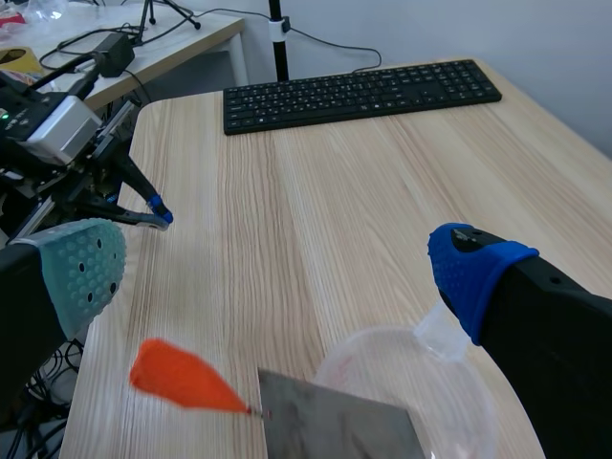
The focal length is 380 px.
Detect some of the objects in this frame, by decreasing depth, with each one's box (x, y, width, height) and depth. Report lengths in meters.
black power adapter: [92, 33, 43, 44], 0.651 m
black keyboard: [224, 60, 278, 75], 0.569 m
clear plastic bowl: [315, 303, 182, 156], 0.290 m

